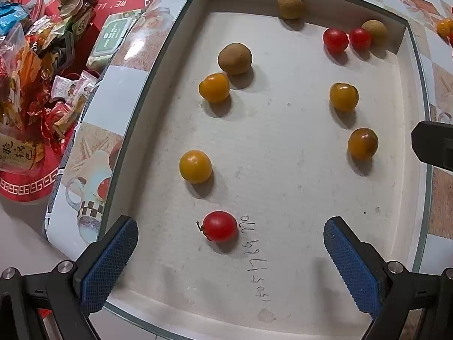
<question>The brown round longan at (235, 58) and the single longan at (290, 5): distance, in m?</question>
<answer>0.081 m</answer>
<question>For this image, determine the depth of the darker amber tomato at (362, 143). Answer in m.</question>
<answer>0.138 m</answer>
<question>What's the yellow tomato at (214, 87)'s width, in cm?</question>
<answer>2.2 cm</answer>
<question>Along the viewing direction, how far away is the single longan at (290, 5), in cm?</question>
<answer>17.2 cm</answer>
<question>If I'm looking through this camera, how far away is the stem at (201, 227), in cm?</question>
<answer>13.9 cm</answer>
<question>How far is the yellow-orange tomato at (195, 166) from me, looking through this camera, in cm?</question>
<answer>14.2 cm</answer>
